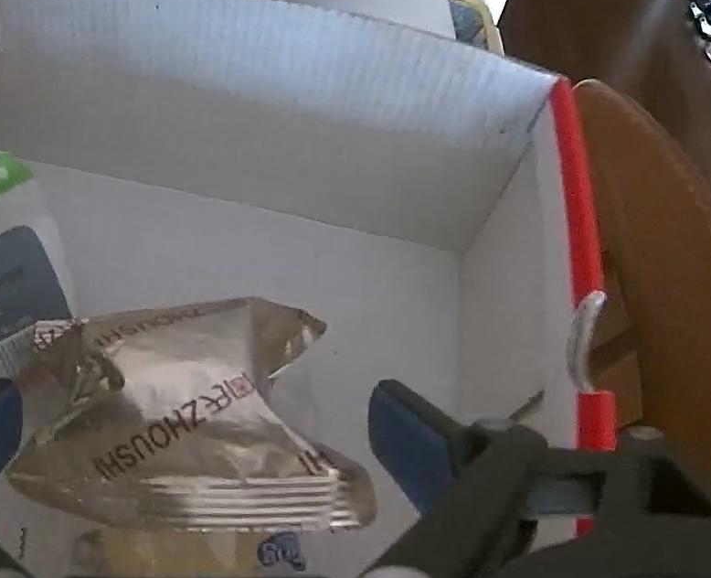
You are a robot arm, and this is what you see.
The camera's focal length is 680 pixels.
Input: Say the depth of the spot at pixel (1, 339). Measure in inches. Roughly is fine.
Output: 8
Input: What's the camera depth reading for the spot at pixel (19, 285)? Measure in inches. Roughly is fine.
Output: 8
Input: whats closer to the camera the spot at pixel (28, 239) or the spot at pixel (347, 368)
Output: spot at pixel (28, 239)
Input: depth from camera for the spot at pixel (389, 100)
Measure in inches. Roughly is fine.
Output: 9
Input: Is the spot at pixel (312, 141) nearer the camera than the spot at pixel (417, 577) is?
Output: no
